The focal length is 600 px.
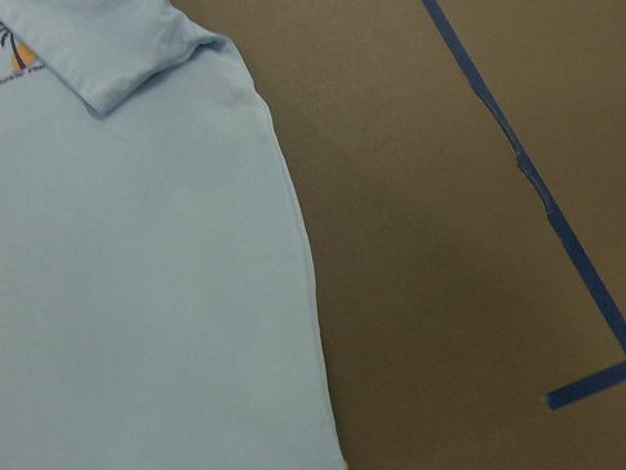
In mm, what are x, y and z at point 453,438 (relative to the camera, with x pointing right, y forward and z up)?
(81, 344, -116)

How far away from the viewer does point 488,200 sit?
38.9 centimetres

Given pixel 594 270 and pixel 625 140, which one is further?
pixel 625 140

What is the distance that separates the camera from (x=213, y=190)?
41.4 cm

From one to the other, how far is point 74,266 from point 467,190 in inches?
10.63

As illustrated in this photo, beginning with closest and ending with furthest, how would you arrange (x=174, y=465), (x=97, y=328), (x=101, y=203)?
(x=174, y=465), (x=97, y=328), (x=101, y=203)

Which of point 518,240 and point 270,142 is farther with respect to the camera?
point 270,142

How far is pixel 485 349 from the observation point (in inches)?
14.12

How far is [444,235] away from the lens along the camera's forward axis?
0.39 m

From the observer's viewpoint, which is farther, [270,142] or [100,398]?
[270,142]

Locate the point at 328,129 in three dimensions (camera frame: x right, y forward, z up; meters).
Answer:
(0.011, 0.421, 0.075)

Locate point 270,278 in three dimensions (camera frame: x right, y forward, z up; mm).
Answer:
(-28, 388, -28)

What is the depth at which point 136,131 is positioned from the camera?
1.435 ft

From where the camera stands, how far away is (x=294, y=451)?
1.150ft

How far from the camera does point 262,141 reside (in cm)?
42.3

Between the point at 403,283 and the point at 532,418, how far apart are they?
10.7 cm

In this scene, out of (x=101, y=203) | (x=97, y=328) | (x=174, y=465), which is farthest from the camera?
(x=101, y=203)

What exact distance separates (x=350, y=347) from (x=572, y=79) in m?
0.24

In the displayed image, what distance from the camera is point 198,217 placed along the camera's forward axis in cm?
40.8

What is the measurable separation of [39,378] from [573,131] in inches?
15.17

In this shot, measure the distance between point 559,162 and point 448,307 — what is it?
0.12 meters

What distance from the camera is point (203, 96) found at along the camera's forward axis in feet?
1.45

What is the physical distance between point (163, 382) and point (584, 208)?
0.942 feet
